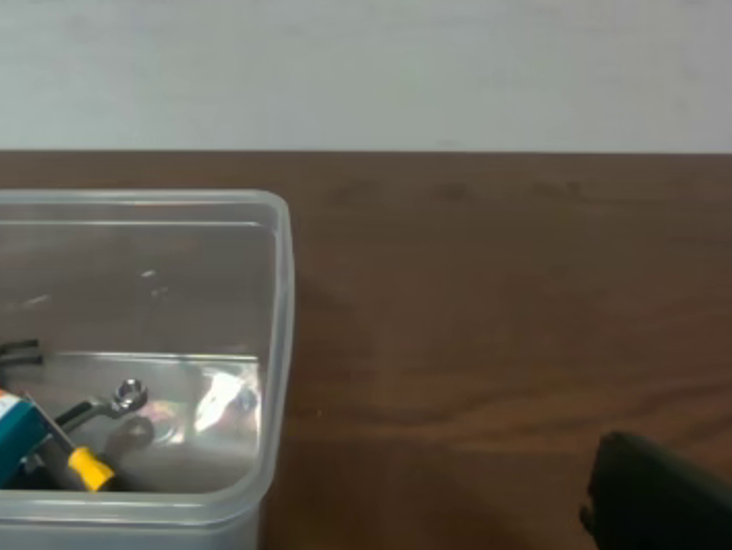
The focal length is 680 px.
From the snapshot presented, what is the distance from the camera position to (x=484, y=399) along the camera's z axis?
1.177 ft

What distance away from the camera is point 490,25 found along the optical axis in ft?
1.867

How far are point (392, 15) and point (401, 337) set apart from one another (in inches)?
11.79

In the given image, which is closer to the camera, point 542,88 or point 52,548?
point 52,548

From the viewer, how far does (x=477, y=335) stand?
0.403 m

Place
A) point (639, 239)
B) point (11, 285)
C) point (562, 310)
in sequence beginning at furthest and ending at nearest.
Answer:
point (639, 239), point (562, 310), point (11, 285)

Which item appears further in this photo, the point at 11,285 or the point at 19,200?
the point at 11,285

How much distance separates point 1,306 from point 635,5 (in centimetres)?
52.5

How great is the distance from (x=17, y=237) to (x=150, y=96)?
0.300 meters

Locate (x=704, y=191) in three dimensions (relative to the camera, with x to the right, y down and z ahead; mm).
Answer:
(263, -67, 573)

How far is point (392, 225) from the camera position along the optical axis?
19.94 inches

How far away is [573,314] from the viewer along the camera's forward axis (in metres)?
0.424

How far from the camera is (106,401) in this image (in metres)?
0.335

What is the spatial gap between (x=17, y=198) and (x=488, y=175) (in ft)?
1.276

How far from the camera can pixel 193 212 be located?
0.324 m

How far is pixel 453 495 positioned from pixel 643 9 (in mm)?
446

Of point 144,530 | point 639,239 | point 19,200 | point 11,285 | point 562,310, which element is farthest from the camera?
point 639,239

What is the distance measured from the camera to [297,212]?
1.706 feet

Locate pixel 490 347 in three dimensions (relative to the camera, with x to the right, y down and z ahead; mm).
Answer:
(68, 40, 395)

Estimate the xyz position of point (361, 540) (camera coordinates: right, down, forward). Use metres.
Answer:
(-0.003, 0.109, 0.284)

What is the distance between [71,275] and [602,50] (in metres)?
0.468

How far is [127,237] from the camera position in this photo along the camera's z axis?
332mm

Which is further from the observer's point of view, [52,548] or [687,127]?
[687,127]
